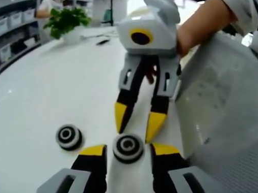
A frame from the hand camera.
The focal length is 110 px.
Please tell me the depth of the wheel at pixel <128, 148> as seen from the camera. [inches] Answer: I'd say 5.2 in.
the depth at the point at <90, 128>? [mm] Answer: The point at <90, 128> sits about 171 mm away.
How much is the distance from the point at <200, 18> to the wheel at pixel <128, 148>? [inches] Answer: It's about 11.0 in.
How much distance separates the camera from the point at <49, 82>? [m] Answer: Depth: 0.268 m.
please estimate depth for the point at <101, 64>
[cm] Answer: I'd estimate 35.6 cm.
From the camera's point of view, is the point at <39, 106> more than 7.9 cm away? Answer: Yes.
